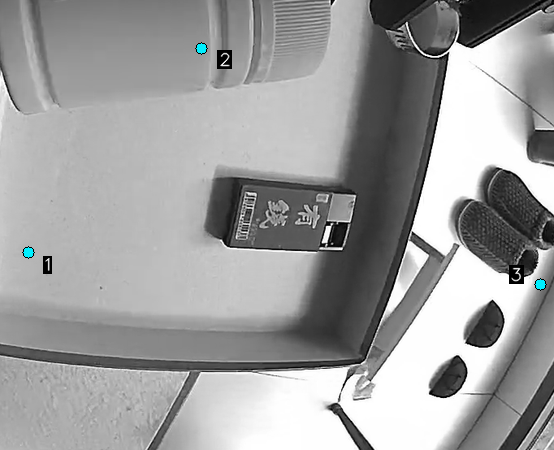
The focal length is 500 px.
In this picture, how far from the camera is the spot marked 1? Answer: 8.5 inches
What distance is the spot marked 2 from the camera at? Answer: 3.7 inches
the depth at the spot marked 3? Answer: 51.5 inches
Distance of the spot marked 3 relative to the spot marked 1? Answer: 55.9 inches
